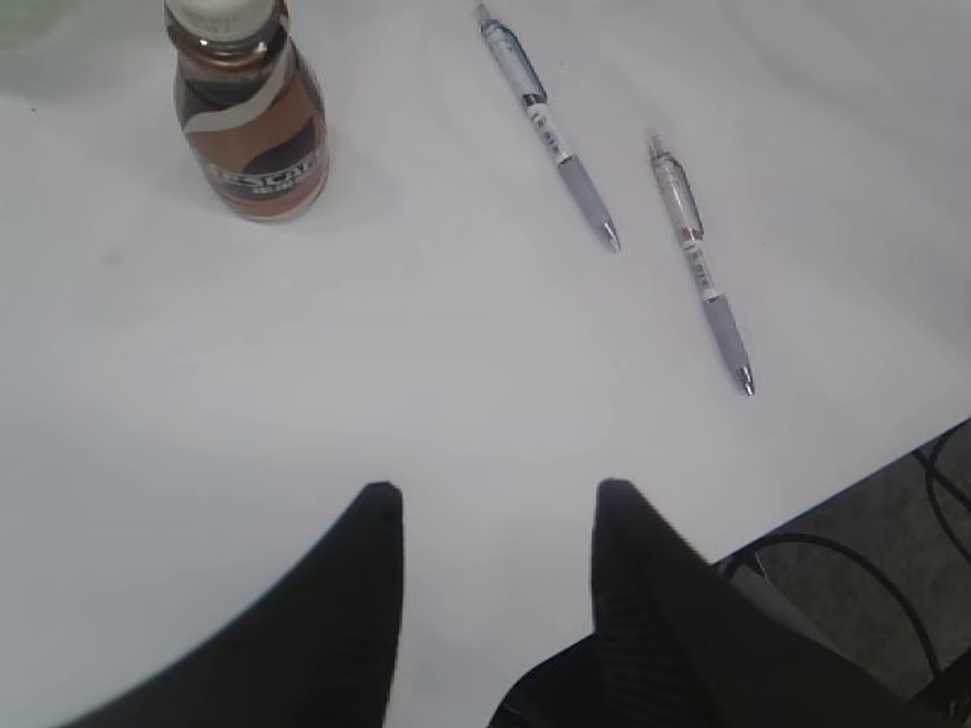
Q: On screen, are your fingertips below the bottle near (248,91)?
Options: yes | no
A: yes
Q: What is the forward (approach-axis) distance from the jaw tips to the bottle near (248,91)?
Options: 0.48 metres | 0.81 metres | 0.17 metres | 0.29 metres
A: 0.17 metres
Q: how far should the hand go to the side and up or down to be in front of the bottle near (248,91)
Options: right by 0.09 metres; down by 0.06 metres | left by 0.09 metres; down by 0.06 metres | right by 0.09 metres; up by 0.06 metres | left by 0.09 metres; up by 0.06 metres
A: left by 0.09 metres; up by 0.06 metres
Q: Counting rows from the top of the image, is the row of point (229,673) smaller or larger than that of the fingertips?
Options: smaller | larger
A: larger
